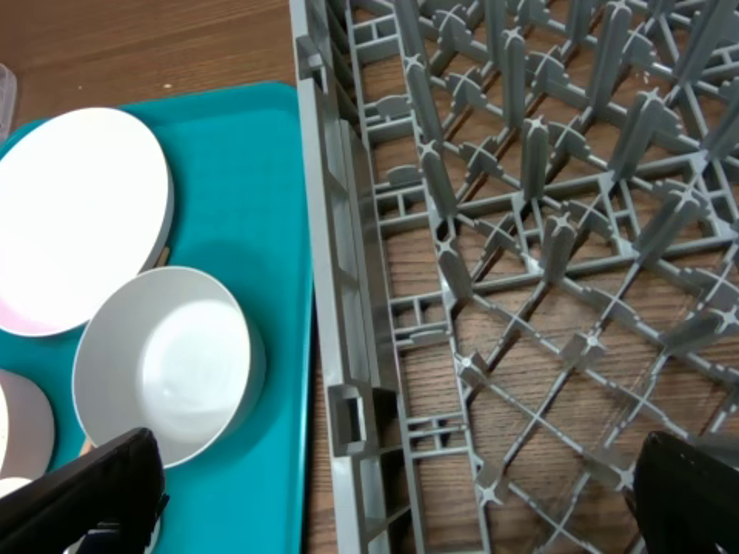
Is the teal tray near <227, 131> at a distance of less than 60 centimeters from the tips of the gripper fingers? Yep.
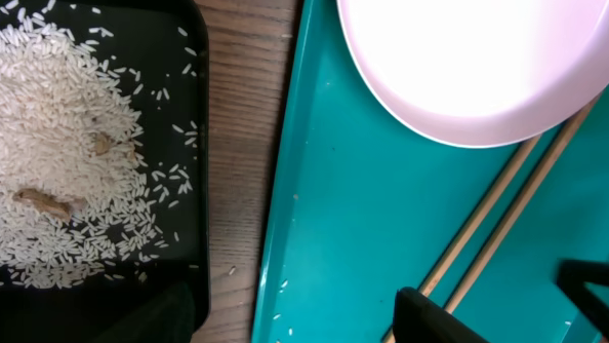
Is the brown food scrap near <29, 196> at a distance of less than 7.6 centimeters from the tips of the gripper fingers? Nope.
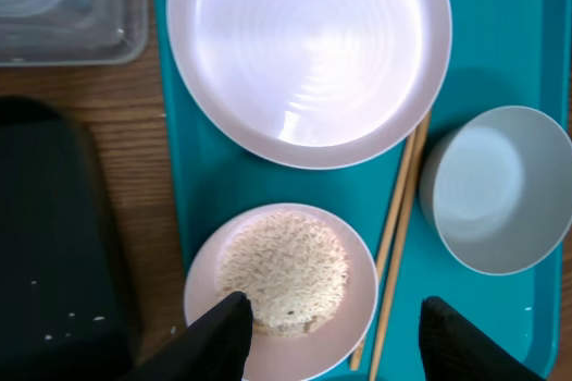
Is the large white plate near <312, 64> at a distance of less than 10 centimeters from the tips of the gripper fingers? Nope.
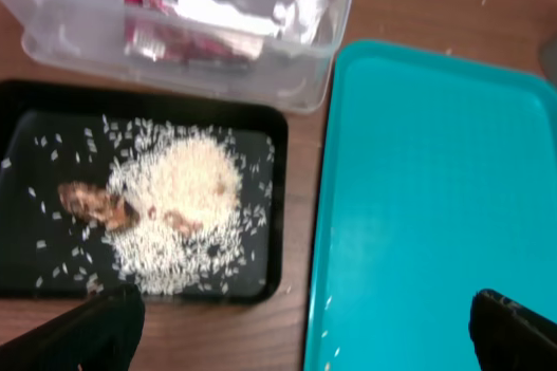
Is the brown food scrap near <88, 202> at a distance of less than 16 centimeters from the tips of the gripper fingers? Nope.
